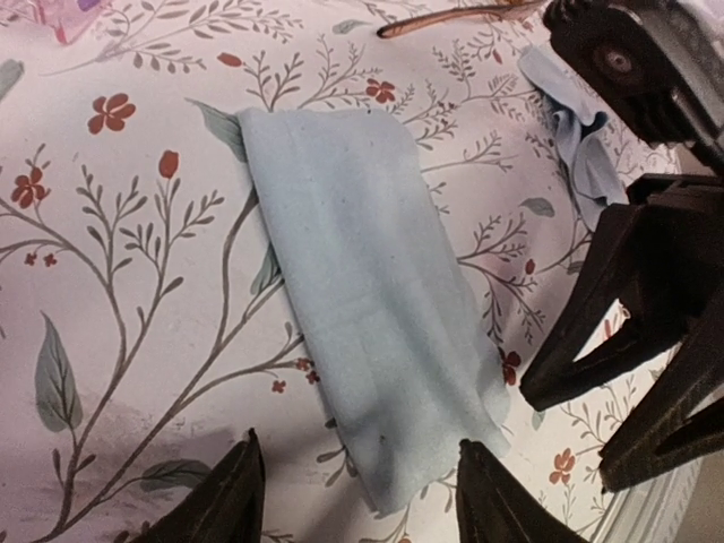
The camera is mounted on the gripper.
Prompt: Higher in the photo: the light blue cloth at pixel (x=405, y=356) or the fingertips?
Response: the light blue cloth at pixel (x=405, y=356)

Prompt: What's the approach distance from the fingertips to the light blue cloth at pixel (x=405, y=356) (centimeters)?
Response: 3.5

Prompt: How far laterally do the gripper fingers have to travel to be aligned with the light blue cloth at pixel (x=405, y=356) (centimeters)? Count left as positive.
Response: -1.5

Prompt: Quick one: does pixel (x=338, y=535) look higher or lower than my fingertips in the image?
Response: lower

